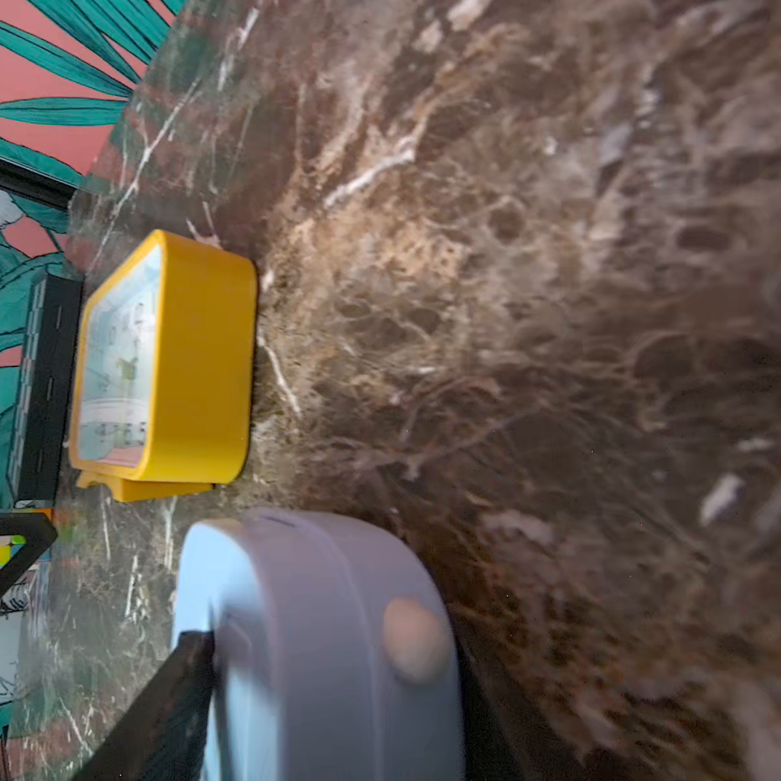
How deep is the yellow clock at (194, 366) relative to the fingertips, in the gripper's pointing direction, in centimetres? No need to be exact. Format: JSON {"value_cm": 10}
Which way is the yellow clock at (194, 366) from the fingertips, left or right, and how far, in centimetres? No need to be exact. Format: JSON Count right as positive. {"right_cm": -5}
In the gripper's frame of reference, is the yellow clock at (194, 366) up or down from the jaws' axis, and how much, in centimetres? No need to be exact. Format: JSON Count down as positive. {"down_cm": -2}
